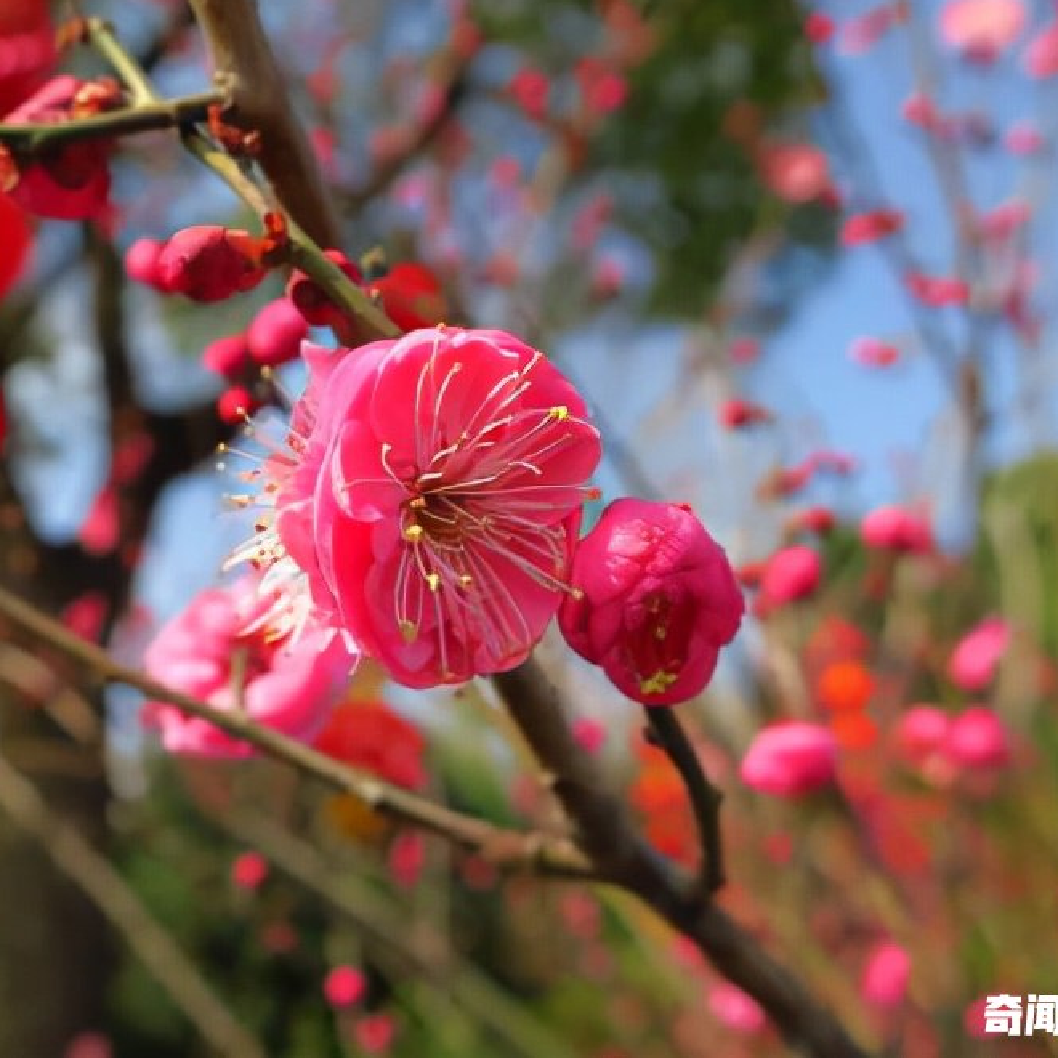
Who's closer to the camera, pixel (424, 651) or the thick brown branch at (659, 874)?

Pixel (424, 651).

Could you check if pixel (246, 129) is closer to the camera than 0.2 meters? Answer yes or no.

Yes.

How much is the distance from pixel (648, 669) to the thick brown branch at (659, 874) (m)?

0.033 meters.

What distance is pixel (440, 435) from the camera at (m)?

0.098 meters.

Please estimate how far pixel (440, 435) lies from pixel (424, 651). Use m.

0.016 meters.

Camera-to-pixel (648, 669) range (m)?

0.091 meters.

